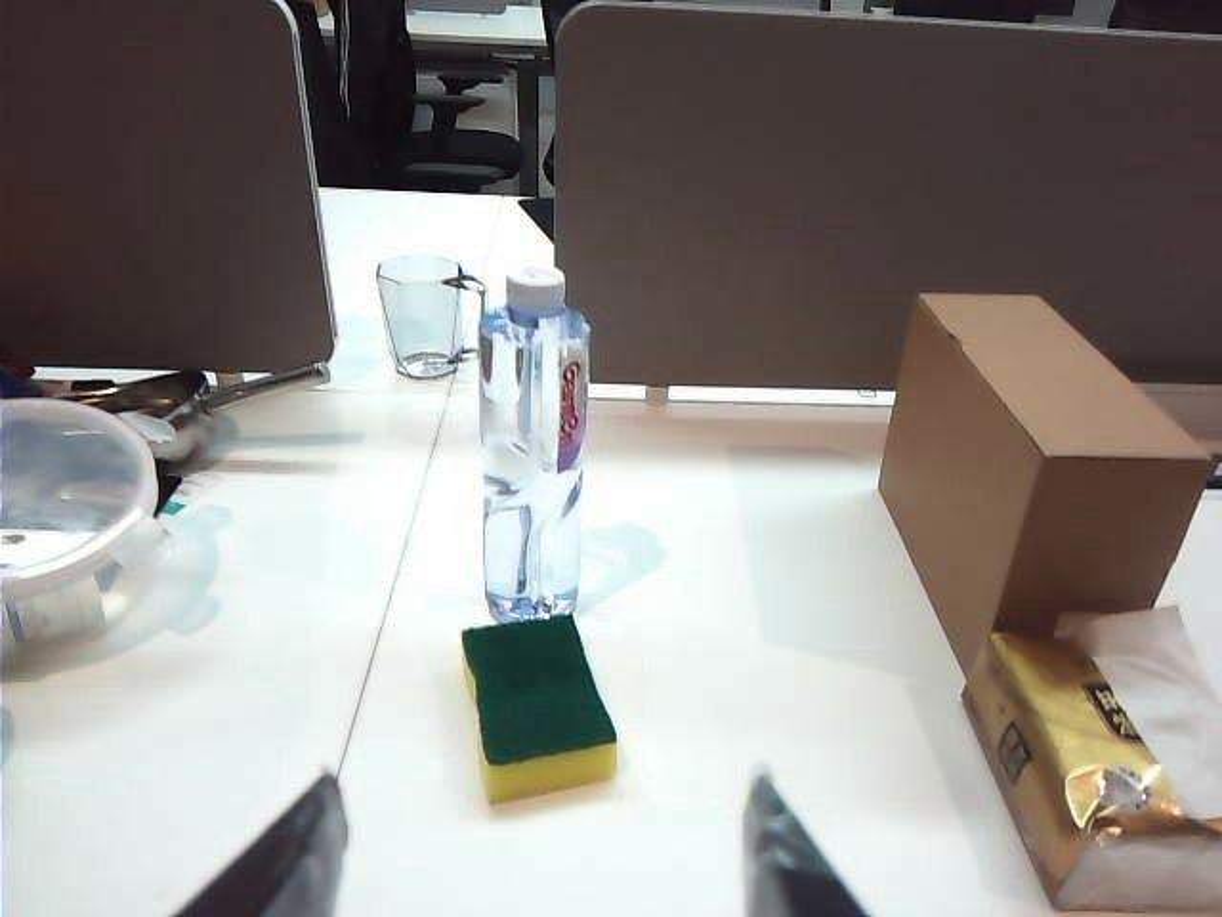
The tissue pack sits 410 mm from the camera.
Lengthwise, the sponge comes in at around 102 mm.
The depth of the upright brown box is 460 mm.
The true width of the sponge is 66 mm.
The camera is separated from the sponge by 473 mm.
